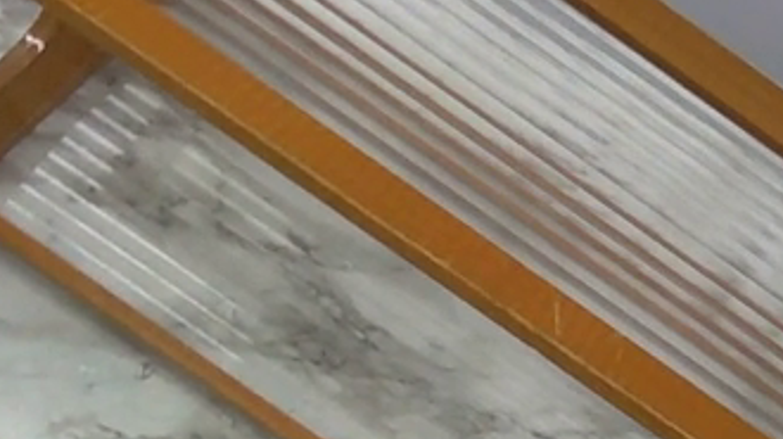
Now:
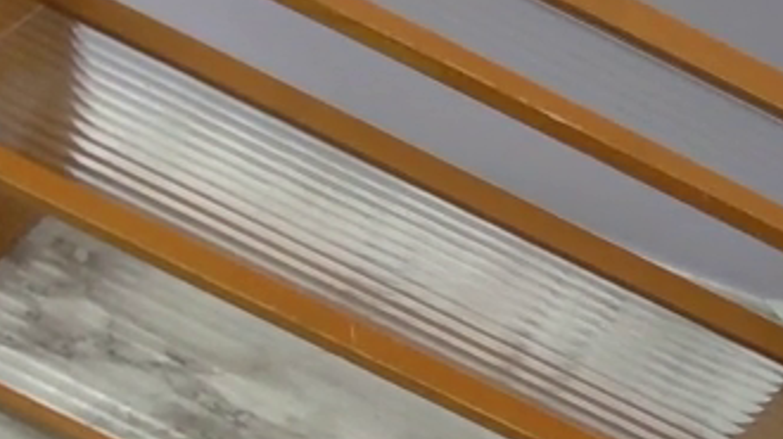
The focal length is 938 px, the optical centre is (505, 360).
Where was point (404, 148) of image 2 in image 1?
[659, 11]
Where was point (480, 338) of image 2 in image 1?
[687, 258]
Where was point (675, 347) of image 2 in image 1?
out of view
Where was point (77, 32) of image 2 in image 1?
out of view
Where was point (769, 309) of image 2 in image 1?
out of view
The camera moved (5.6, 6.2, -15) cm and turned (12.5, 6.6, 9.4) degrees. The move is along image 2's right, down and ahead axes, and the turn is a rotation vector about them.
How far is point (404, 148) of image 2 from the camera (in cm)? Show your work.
In image 1: (659, 11)
Lens distortion: small
With the camera's turn undone = (659, 11) rotated by (-12.5, -6.6, -9.4) degrees = (505, 221)
Parallax in x = 505 - 404 = 101 px
Pixels from centre = 505 - 505 = 0 px
Depth = (focal length × move right - pixels from centre × move ahead) / parallax = (938 × 5.6 - 0 × (-15)) / 101 = (5252.8 - 0) / 101 = 5252.8 / 101 = 52.0 cm
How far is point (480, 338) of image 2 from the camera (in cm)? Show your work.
In image 1: (687, 258)
Lens distortion: small
With the camera's turn undone = (687, 258) rotated by (-12.5, -6.6, -9.4) degrees = (575, 444)
Parallax in y = 444 - 338 = 106 px
Pixels from centre = 444 - 360 = 84 px
Depth = (focal length × move down - pixels from centre × move ahead) / parallax = (938 × 6.2 - 84 × (-15)) / 106 = (5815.6 - (-1260)) / 106 = 7075.6 / 106 = 66.8 cm
